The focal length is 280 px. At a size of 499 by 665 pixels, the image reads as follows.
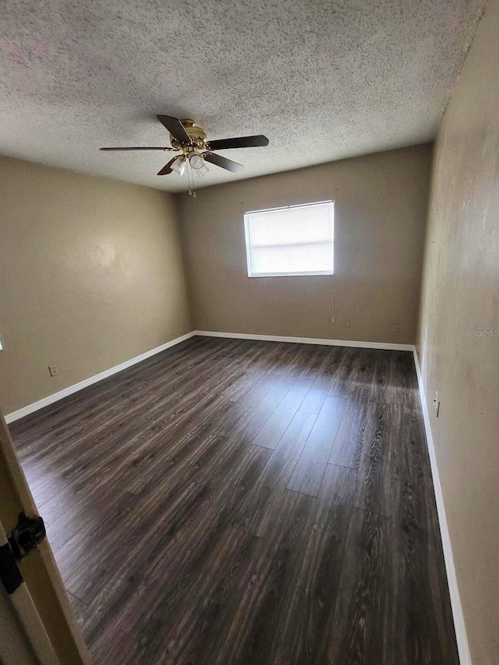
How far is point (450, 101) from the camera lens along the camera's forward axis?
2.02m

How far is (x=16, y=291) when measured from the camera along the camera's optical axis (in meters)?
2.86

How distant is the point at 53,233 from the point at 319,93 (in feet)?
9.79

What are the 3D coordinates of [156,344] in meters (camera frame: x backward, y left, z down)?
(-4.59, 1.52, 0.20)

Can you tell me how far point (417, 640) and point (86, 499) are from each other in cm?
187

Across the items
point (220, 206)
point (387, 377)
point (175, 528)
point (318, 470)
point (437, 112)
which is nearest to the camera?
point (175, 528)

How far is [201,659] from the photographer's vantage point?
42.1 inches

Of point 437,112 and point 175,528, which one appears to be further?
point 437,112

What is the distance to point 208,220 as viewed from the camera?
183 inches

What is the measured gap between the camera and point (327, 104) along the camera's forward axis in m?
2.09

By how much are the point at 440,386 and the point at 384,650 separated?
133 centimetres

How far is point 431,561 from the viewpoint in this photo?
133 centimetres

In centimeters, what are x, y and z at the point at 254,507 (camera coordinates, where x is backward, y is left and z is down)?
(-169, -3, 105)

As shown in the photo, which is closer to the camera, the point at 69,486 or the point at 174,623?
the point at 174,623

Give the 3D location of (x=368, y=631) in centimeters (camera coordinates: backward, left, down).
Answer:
(-111, -47, 118)

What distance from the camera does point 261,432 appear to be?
2.38 metres

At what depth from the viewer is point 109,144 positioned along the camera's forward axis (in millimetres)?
2566

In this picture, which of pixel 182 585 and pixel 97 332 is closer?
pixel 182 585

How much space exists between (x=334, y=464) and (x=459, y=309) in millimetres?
1264

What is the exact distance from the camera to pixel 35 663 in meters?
0.47

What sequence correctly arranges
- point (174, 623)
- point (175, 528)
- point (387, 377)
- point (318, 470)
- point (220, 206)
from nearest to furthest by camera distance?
point (174, 623) → point (175, 528) → point (318, 470) → point (387, 377) → point (220, 206)

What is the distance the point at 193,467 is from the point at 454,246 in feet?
7.19

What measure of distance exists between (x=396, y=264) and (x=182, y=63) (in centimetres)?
311
